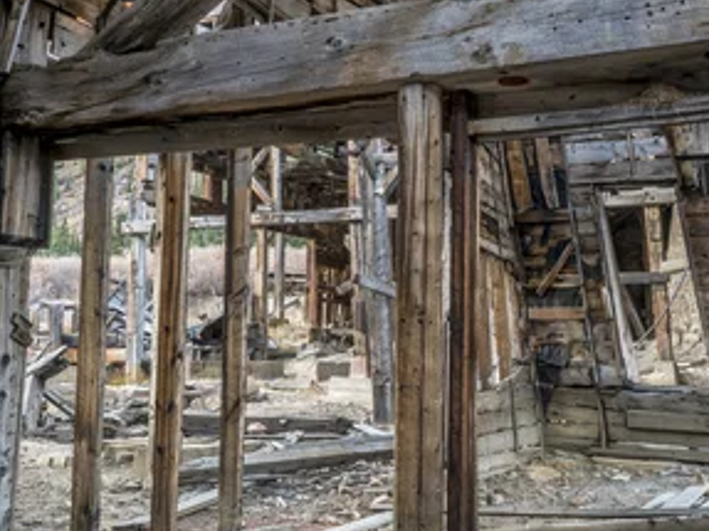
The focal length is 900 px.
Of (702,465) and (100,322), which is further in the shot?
(702,465)

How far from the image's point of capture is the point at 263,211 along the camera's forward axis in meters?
16.5

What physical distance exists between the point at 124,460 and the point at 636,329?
10.7 metres

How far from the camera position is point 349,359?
58.5ft

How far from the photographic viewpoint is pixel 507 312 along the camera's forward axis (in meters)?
10.5

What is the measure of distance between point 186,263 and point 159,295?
283mm

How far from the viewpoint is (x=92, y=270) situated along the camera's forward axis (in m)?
5.70

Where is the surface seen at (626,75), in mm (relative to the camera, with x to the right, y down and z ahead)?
(1081, -755, 3476)

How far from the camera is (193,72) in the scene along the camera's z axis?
13.4 ft

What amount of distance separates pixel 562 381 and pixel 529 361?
436 millimetres

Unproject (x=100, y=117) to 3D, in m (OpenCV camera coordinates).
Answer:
(-1.19, -0.70, 4.31)

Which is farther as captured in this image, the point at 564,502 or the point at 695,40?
the point at 564,502

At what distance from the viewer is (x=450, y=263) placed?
3.95 metres

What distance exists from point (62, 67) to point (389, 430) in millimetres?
7417

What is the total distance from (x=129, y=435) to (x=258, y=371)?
228 inches

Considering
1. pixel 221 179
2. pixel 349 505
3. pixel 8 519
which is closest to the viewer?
pixel 8 519

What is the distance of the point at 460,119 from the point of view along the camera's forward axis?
12.6ft

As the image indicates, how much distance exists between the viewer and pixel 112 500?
8.86 metres

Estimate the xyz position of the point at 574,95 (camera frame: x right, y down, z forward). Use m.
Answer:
(0.91, -0.71, 3.65)

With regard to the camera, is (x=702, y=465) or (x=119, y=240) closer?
(x=702, y=465)

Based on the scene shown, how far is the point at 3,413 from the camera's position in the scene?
4.70 m

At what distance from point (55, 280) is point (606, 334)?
26.8 m

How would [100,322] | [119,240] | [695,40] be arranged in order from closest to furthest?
[695,40], [100,322], [119,240]
